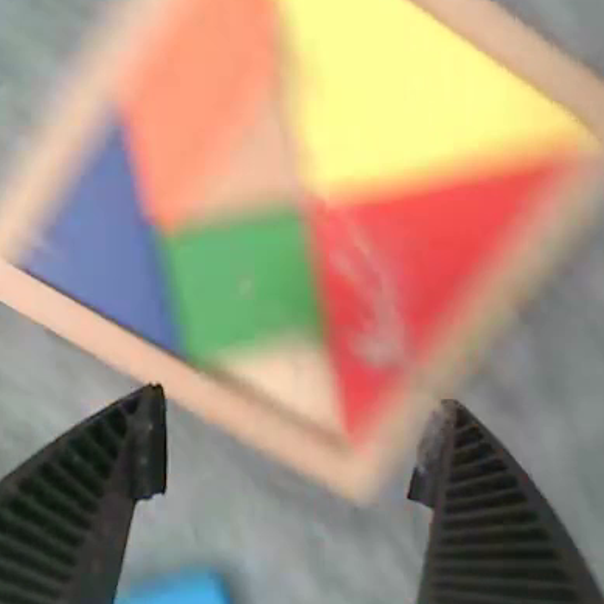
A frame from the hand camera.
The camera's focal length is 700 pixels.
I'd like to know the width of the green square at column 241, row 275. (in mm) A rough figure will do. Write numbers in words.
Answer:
Thirty-five millimetres
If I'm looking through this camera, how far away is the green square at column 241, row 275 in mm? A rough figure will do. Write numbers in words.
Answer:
One hundred seventy-two millimetres
